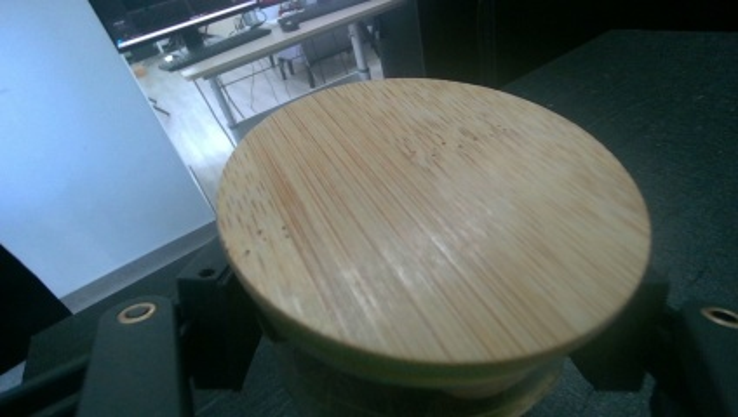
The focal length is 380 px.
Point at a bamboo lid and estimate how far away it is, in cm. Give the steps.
Location: (434, 226)
Endpoints: (221, 233), (648, 233)
Size in the image = 648 - 221 = 427 px
Physical size ≈ 7.3 cm
Distance = focal length * physical size / size in the image = 380 * 7.3 / 427 = 6.5 cm
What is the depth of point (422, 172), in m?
0.077
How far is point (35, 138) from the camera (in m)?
1.265
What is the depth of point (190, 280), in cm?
7.1
